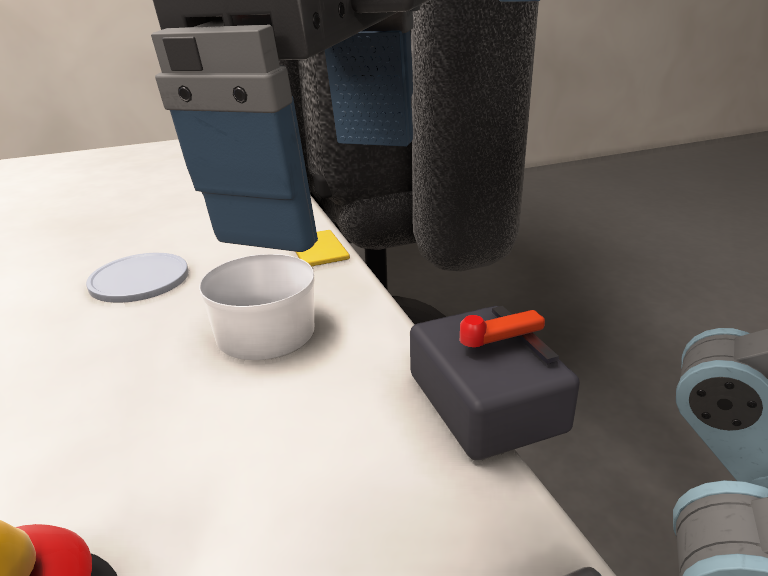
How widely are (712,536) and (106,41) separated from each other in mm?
2653

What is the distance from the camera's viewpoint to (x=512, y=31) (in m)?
1.013

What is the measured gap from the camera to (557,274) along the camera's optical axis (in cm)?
221.4

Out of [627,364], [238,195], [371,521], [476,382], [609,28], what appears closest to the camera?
[238,195]

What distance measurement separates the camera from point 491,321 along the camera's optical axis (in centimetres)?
44.8

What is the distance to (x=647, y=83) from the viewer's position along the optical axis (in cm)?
343.5

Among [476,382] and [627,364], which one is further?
[627,364]

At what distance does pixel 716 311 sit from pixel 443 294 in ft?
3.005

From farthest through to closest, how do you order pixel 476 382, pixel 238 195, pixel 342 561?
pixel 476 382, pixel 342 561, pixel 238 195

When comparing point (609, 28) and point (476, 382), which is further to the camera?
point (609, 28)

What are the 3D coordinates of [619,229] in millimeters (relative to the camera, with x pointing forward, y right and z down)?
(2570, 1045, -259)

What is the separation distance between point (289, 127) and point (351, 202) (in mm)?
1116

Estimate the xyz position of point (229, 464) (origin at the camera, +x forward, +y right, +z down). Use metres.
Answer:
(0.428, -0.114, 0.130)

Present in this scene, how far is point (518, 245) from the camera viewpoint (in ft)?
8.057

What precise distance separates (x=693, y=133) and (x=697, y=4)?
2.557ft

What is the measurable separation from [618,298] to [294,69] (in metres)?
1.403

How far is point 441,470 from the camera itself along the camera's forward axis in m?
0.416

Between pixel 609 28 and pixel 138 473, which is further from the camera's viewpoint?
pixel 609 28

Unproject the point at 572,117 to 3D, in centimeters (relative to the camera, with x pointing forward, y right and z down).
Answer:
(335.5, 109.2, -98.7)

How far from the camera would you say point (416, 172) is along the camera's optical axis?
117.3 centimetres

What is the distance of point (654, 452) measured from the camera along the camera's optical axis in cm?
139.5

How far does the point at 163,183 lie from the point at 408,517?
2.726 feet

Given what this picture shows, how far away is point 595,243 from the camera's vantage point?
8.034 ft
